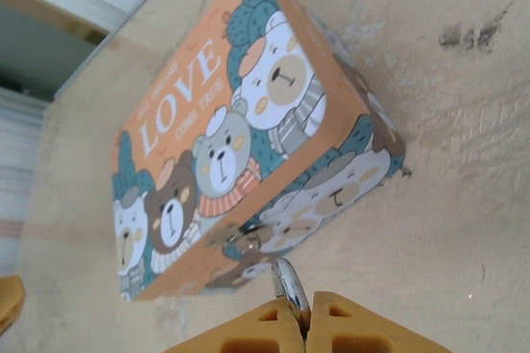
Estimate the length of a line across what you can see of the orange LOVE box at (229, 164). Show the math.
True size ≈ 13.9 cm
Endpoints: (161, 73), (291, 247)
Size in pixels = √((291 − 161)² + (247 − 73)²) = 217 px
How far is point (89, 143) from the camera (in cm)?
53.4
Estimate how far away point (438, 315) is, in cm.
17.1
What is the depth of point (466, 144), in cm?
17.8
